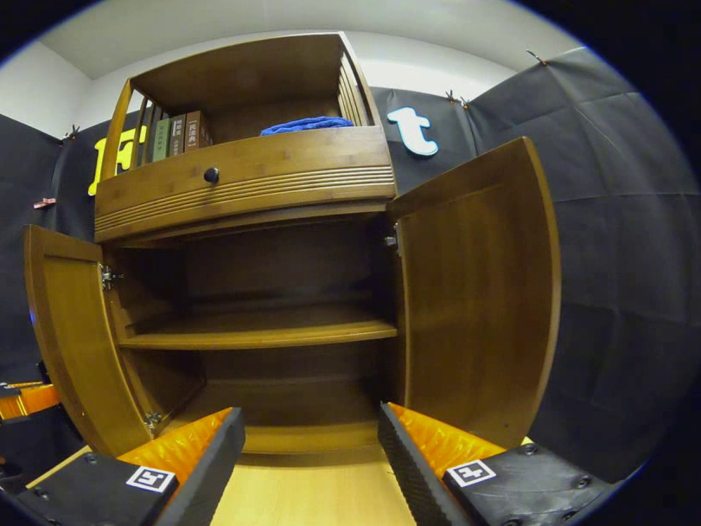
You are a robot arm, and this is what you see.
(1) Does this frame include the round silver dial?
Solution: Nope.
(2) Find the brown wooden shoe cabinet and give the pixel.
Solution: <257, 184>
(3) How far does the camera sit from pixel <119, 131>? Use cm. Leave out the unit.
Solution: 37.5
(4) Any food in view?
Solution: Nope.
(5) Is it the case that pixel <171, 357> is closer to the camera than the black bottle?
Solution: No black bottle in this image.
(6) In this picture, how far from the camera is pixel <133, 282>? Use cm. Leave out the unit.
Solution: 44.3
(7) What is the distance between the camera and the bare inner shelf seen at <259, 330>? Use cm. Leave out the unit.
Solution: 47.2
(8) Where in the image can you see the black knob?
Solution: <211, 174>
